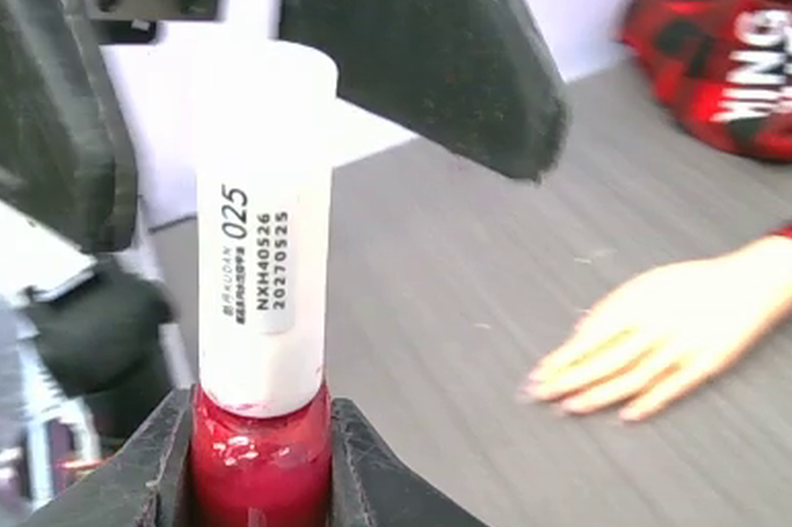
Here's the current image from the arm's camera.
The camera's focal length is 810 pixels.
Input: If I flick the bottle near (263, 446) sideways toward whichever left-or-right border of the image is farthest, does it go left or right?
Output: right
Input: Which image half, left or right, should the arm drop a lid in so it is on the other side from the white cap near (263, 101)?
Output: right
